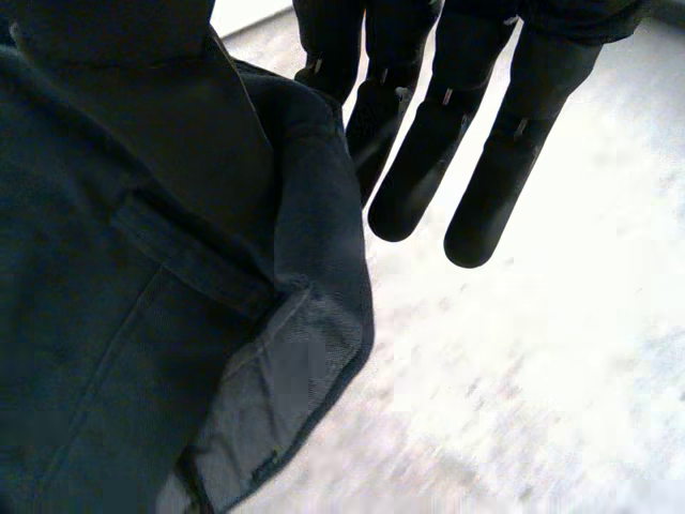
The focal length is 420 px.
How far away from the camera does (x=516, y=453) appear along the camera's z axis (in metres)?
0.505

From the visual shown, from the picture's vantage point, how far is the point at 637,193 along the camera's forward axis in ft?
2.521

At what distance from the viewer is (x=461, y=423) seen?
0.522 m

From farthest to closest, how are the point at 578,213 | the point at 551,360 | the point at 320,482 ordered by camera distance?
the point at 578,213
the point at 551,360
the point at 320,482

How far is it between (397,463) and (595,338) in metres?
0.340

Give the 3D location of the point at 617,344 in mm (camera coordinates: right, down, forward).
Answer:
(394, 129, 592)

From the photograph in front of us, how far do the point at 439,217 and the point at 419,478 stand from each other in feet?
1.326

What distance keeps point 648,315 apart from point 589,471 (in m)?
0.263

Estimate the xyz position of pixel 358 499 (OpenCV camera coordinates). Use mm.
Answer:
(21, 266, 453)

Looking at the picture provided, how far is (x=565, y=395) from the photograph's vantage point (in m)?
0.548

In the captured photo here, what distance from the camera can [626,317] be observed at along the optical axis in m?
0.618

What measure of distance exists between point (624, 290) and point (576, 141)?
0.352 m

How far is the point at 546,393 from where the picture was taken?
548 millimetres

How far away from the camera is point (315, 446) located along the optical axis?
1.583 feet

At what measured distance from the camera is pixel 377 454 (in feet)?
1.588

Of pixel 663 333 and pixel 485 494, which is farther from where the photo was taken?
pixel 663 333

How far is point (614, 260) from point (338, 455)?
21.12 inches

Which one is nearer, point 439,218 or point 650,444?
point 650,444

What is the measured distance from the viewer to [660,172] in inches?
31.66

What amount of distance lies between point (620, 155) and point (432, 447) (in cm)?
69.8

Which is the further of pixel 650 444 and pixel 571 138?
pixel 571 138

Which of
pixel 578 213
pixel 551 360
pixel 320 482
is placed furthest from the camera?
pixel 578 213

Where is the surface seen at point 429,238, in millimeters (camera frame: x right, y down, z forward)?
(149, -25, 690)
